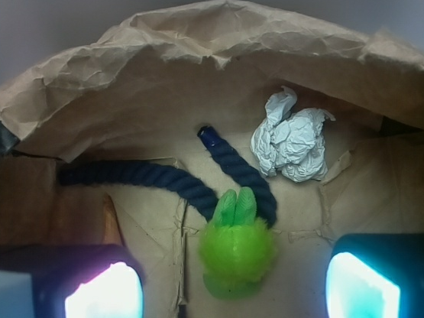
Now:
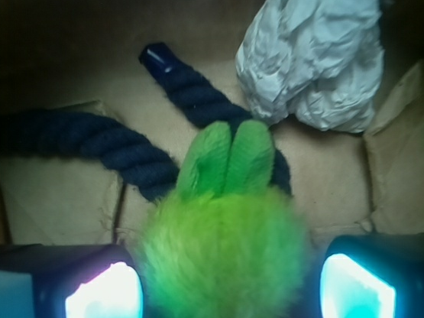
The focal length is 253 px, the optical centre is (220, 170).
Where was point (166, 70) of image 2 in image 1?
[212, 144]
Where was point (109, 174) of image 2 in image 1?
[179, 197]
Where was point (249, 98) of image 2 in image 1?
[257, 161]
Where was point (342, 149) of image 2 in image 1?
[310, 188]
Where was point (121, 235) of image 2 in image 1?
[185, 230]
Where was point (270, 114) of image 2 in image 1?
[266, 174]
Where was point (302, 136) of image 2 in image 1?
[287, 179]
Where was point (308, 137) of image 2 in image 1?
[290, 180]
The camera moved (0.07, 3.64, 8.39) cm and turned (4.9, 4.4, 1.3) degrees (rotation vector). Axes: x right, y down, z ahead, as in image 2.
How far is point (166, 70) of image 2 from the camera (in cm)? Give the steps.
Same point in image 1: (212, 144)
Lens distortion: small
With the camera's turn undone = (212, 144) rotated by (-4.9, -4.4, -1.3) degrees = (192, 166)
Shift in y = 166 − 70 = 96 px
Pixels from centre = 166 − 170 = -4 px
Depth = (focal length × move down − pixels from centre × move ahead) / shift = (253 × 3.64 − (-4) × 8.39) / 96 = (920.92 − (-33.56)) / 96 = 954.48 / 96 = 9.9 cm
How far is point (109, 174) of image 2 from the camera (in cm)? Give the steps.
Same point in image 1: (179, 197)
Lens distortion: small
With the camera's turn undone = (179, 197) rotated by (-4.9, -4.4, -1.3) degrees = (159, 221)
Shift in x = 159 − 109 = 50 px
Pixels from centre = 159 − 220 = -61 px
Depth = (focal length × move right − pixels from centre × move ahead) / shift = (253 × 0.07 − (-61) × 8.39) / 50 = (17.71 − (-511.79)) / 50 = 529.5 / 50 = 10.6 cm
